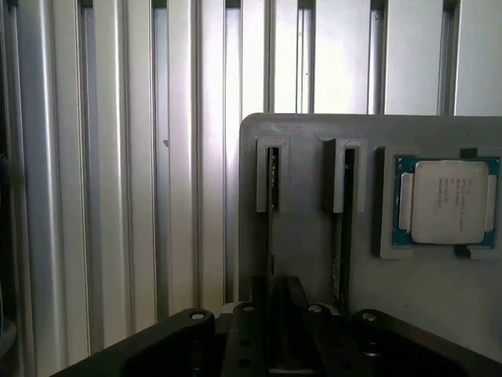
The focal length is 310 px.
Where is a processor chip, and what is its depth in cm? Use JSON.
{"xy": [445, 196], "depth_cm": 15.4}
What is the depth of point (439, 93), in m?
0.173
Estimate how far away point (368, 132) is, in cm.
16.5
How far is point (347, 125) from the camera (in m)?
0.165
